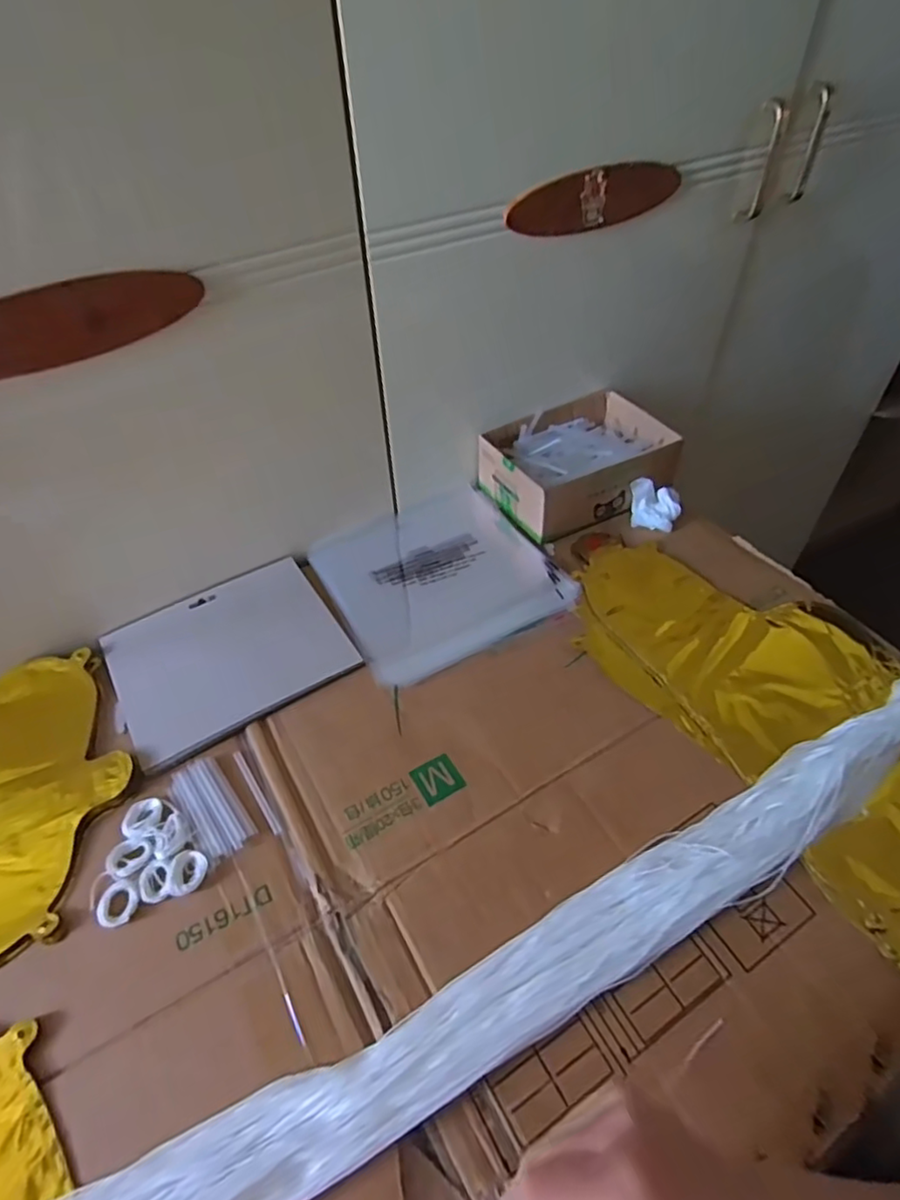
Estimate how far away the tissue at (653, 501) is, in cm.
66.6
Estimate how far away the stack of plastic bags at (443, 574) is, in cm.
63.4
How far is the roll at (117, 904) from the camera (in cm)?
42.2
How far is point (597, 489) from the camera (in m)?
0.663
